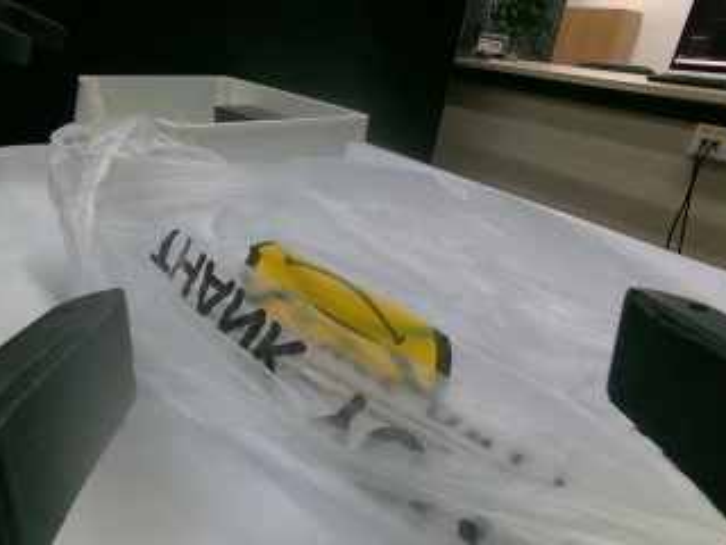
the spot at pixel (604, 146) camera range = 142 cm
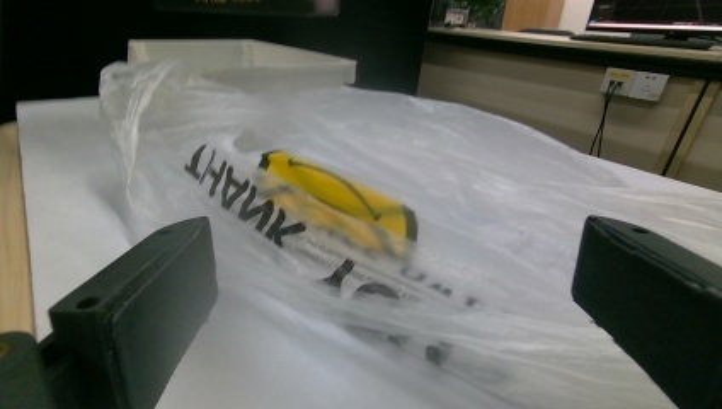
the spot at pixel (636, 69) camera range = 117 cm
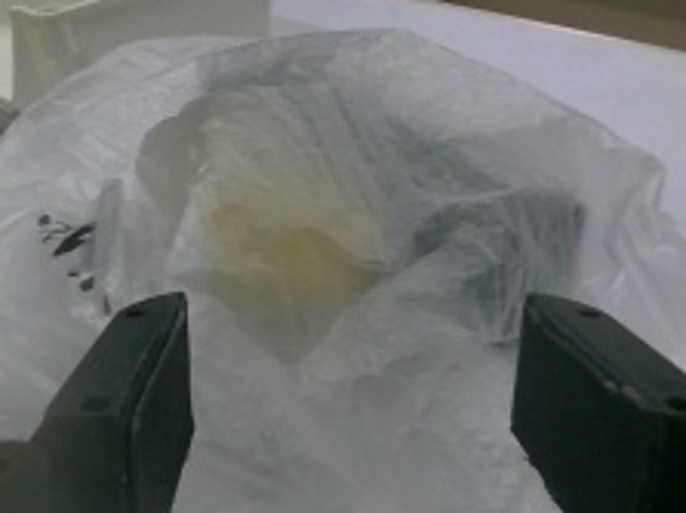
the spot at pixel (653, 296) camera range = 22 cm
